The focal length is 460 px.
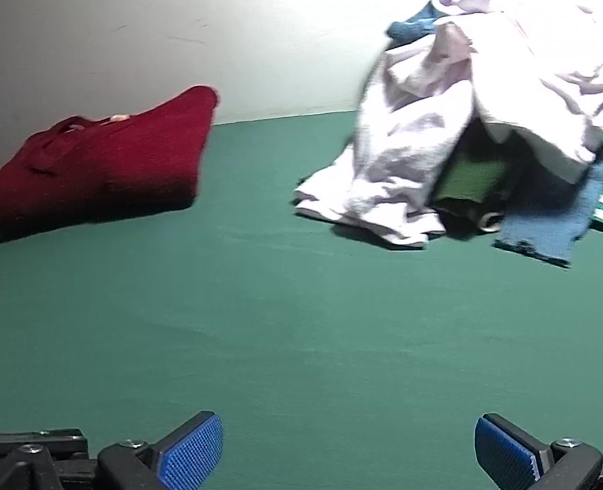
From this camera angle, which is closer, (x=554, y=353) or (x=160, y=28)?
(x=554, y=353)

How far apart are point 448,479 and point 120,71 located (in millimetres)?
624

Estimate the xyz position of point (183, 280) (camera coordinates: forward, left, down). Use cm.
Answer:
(36.4, 9.5, 2.7)

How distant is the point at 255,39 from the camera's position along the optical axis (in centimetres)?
58.2

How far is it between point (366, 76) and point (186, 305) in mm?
433

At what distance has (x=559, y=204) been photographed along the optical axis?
0.377 meters

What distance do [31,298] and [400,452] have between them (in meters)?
0.334

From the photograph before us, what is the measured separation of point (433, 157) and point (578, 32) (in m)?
0.214

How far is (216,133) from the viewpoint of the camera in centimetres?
60.8

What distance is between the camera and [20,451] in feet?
0.262

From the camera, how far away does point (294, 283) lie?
34.9cm

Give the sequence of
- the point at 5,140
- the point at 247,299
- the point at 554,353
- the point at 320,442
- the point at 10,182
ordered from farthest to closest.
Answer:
the point at 5,140 → the point at 10,182 → the point at 247,299 → the point at 554,353 → the point at 320,442

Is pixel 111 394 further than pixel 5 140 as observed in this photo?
No

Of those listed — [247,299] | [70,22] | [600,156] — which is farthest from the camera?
[70,22]

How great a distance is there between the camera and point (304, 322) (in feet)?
1.034

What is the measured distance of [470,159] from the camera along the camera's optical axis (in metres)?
0.375

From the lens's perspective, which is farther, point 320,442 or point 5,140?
point 5,140

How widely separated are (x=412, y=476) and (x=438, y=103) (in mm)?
300

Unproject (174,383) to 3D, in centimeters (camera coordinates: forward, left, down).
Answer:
(28.1, 8.3, 8.6)

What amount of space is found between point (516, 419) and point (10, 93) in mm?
749

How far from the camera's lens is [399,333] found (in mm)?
298

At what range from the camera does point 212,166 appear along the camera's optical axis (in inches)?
20.78

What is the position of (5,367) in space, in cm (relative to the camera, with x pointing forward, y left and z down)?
(30.1, 23.5, 8.6)
